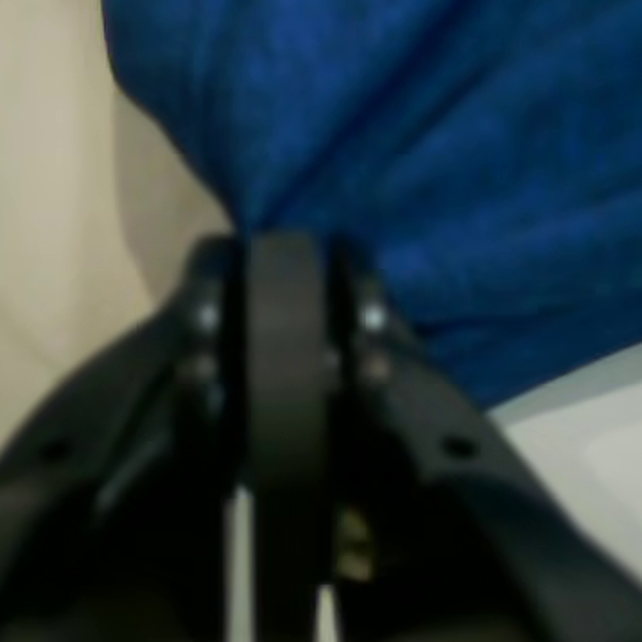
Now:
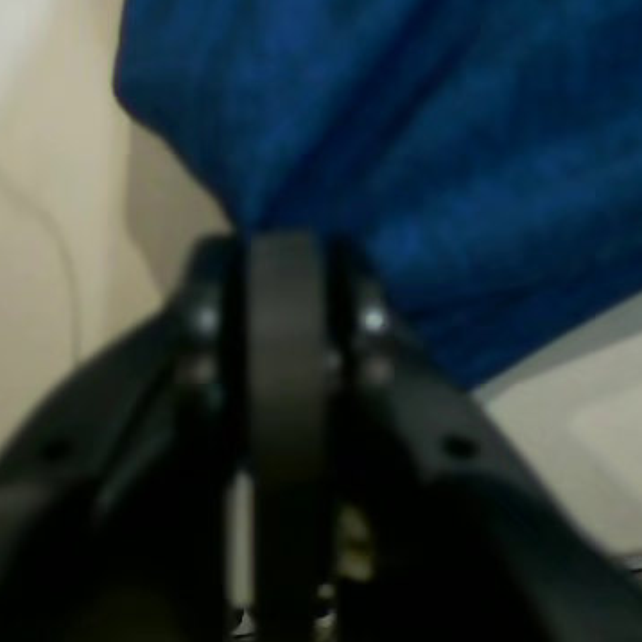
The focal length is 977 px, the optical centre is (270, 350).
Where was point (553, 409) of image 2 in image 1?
hidden
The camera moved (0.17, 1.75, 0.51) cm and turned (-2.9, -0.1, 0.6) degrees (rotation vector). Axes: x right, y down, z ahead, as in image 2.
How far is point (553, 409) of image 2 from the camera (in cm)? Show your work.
Match in image 1: hidden, so can't triangulate
Depth by eye ≈ 15.8 cm
